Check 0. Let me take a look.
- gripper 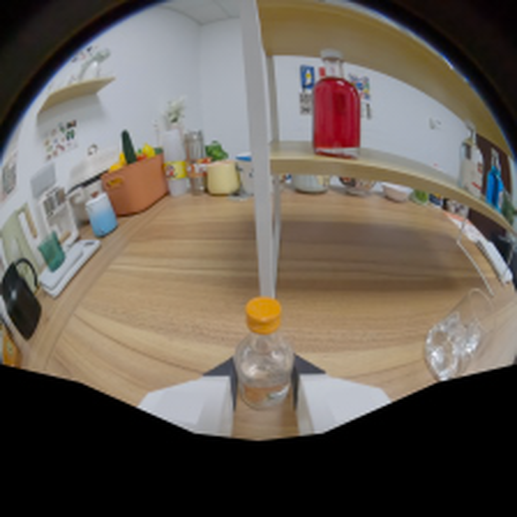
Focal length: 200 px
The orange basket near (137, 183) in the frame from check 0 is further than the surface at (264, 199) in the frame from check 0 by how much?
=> 32.0cm
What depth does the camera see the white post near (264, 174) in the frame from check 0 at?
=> 12.3cm
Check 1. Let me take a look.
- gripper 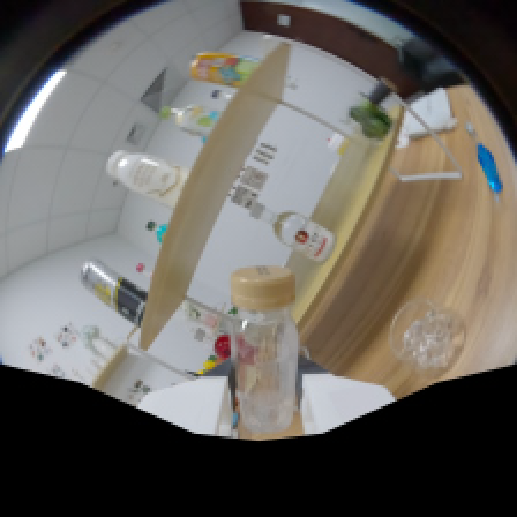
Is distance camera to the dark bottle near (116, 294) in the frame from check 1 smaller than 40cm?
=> yes
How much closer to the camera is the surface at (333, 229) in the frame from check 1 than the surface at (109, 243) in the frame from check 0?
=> 14.8cm
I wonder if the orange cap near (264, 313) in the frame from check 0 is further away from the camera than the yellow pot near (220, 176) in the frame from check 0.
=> no
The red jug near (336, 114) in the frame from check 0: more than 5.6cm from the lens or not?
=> yes
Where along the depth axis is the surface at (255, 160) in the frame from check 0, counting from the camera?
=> 11.8cm
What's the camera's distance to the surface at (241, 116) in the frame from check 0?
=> 152.9cm
